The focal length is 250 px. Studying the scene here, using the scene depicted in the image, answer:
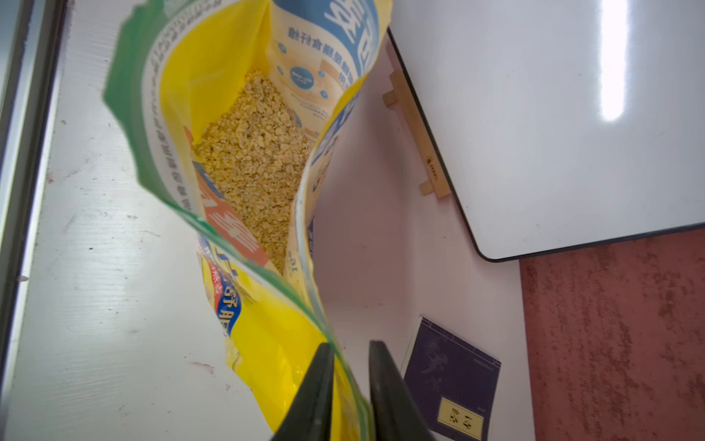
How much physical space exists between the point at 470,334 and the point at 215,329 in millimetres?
398

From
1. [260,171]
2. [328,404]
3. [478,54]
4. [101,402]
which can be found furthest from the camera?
[478,54]

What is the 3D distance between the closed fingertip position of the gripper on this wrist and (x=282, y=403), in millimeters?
72

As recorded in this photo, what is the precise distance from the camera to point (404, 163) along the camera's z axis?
1.383ft

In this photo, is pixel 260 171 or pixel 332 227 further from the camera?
pixel 332 227

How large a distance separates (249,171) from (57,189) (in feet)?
0.770

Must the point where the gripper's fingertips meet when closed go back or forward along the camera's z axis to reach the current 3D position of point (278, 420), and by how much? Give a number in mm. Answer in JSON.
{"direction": "forward", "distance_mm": 40}

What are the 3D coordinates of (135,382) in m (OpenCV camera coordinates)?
(-0.223, 0.163, 0.258)

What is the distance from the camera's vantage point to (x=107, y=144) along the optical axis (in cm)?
27.6

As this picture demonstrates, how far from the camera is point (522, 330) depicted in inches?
18.68

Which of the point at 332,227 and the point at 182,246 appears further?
the point at 332,227

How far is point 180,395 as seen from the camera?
0.271 metres

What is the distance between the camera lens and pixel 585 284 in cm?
41.2

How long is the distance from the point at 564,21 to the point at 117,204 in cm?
52.3

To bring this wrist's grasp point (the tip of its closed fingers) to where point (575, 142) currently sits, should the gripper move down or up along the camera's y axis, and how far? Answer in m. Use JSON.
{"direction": "up", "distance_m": 0.131}

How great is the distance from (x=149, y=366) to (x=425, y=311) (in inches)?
14.30

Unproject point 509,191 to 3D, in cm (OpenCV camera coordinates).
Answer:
(22.3, -3.2, 34.2)

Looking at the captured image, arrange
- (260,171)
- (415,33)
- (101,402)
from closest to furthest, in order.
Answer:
(260,171) < (101,402) < (415,33)

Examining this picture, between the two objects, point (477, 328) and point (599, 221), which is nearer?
point (599, 221)

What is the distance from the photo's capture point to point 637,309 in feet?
1.167

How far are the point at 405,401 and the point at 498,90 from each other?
1.202ft

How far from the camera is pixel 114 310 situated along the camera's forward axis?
0.853ft

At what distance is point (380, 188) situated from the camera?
1.307 ft

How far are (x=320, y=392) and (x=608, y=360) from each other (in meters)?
0.541

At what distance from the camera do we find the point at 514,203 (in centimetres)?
34.3

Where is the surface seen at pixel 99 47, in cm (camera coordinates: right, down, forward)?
(-28.8, -18.1, 28.5)

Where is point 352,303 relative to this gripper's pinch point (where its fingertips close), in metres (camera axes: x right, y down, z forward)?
(0.005, 0.067, 0.262)
